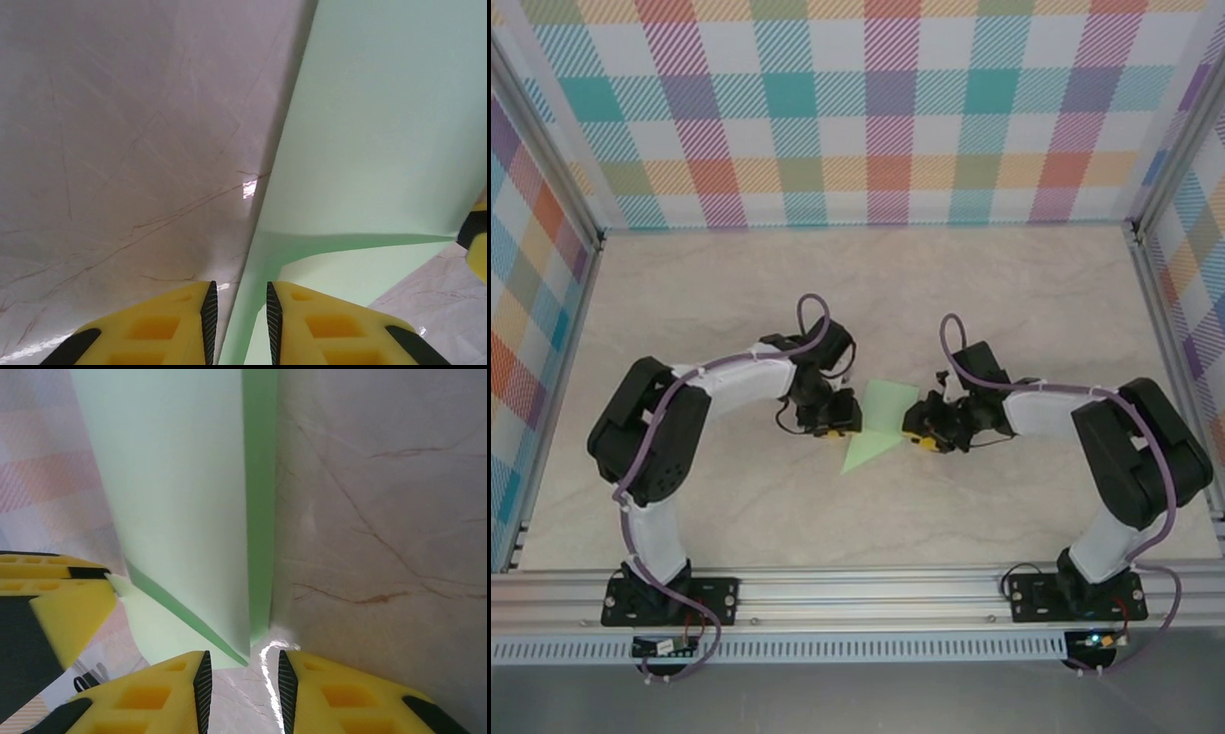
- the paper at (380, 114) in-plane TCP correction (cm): right: 4.5, up: 5.0
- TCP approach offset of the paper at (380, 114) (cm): 2.7
